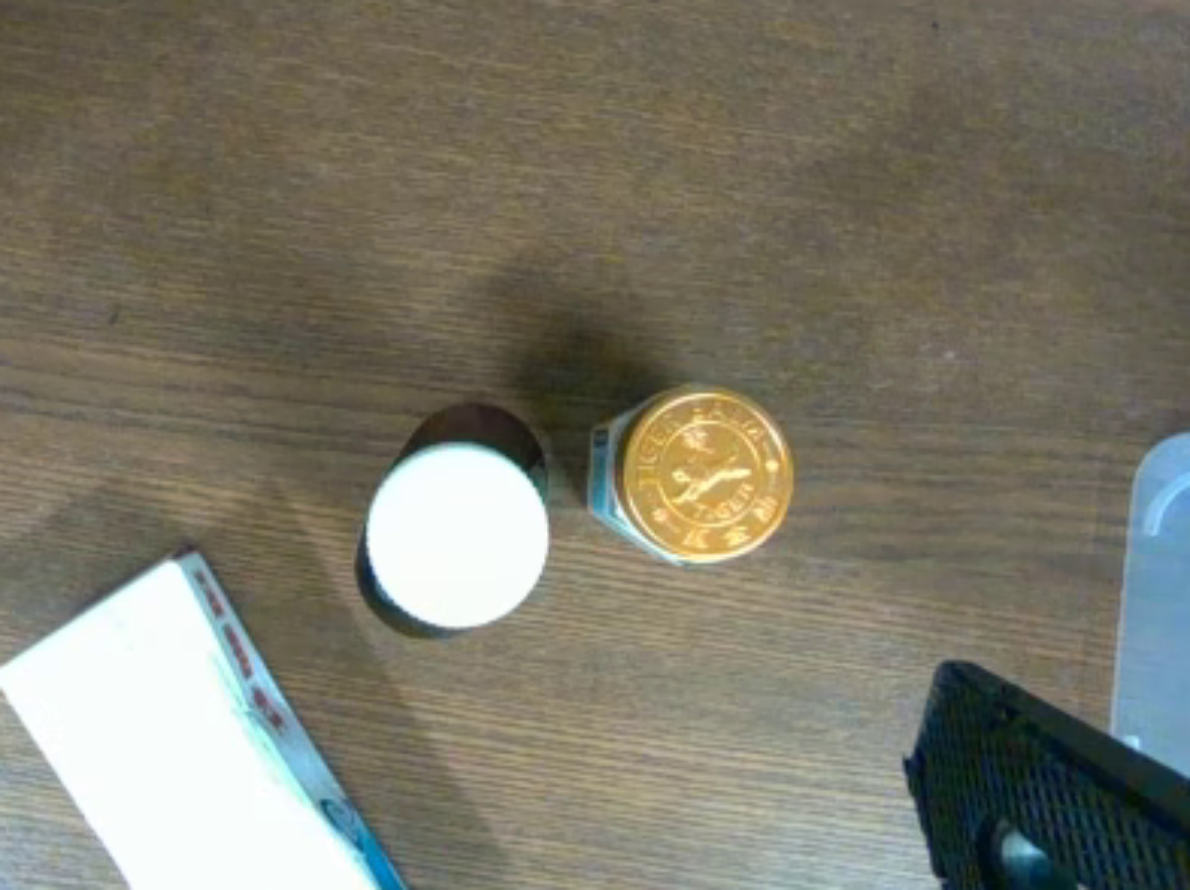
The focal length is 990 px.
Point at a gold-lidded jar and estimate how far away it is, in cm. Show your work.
Position in the image: (694, 476)
Opposite edges: (690, 385), (690, 561)
Apparent size = 561 − 385 = 176 px
Physical size ≈ 3.9 cm
Distance = focal length × physical size / apparent size = 990 × 3.9 / 176 = 21.9 cm
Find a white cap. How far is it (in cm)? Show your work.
Position in the image: (458, 519)
Opposite edges: (457, 443), (457, 628)
Apparent size = 628 − 443 = 185 px
Physical size ≈ 3.2 cm
Distance = focal length × physical size / apparent size = 990 × 3.2 / 185 = 17.1 cm
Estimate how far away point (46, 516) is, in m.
0.268
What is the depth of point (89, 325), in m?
0.275
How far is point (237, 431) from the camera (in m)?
0.272
